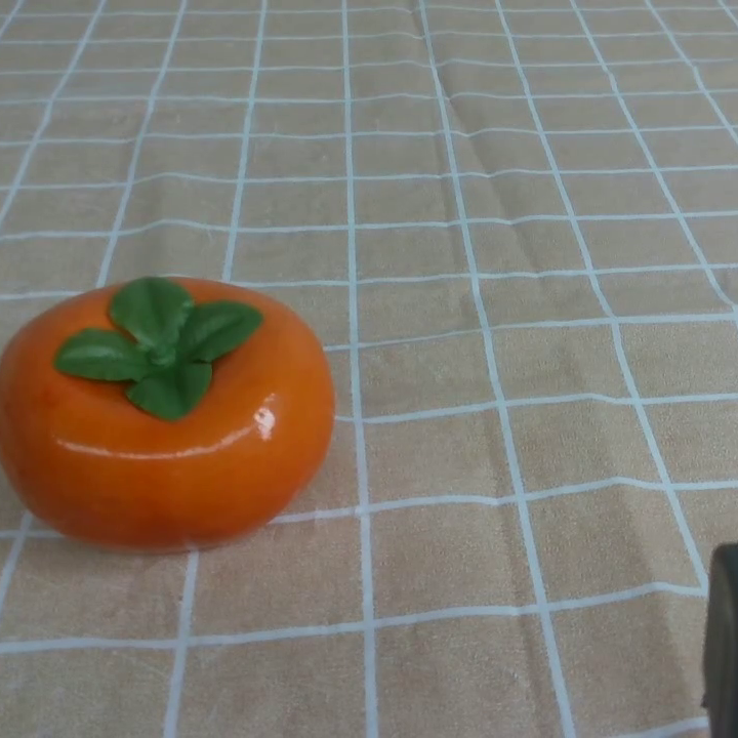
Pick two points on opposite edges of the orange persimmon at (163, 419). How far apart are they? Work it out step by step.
Physical size ≈ 7.4 cm
Opposite edges: (163, 279), (163, 550)
Apparent size = 550 - 279 = 271 px
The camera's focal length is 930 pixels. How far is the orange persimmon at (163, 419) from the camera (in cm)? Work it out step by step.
Distance = focal length × physical size / apparent size = 930 × 7.4 / 271 = 25.4 cm
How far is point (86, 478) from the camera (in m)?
0.225
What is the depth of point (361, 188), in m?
0.412
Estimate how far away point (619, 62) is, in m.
0.520
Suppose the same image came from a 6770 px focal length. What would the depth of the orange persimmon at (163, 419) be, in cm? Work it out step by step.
Distance = focal length × physical size / apparent size = 6770 × 7.4 / 271 = 184.9 cm
